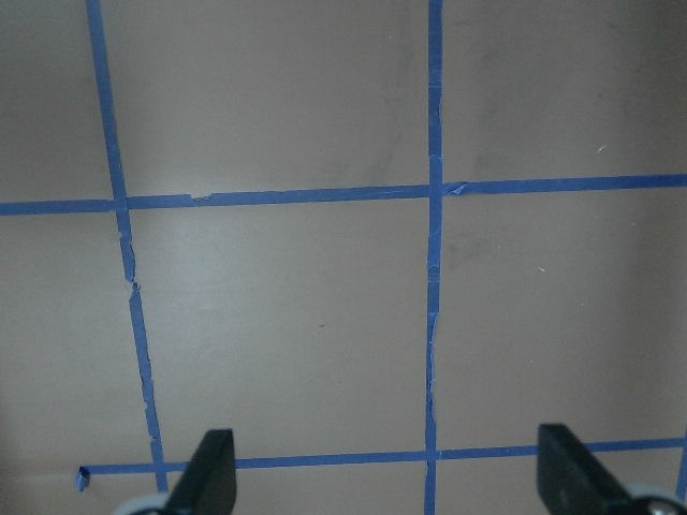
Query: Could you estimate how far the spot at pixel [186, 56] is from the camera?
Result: 0.358 meters
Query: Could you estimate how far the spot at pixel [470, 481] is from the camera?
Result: 0.455 meters
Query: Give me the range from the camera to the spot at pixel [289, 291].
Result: 0.405 meters
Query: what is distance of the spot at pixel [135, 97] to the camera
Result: 0.364 meters
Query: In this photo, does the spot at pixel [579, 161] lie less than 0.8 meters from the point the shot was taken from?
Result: yes
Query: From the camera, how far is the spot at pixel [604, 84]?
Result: 0.369 meters
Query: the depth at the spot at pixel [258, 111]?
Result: 0.368 meters
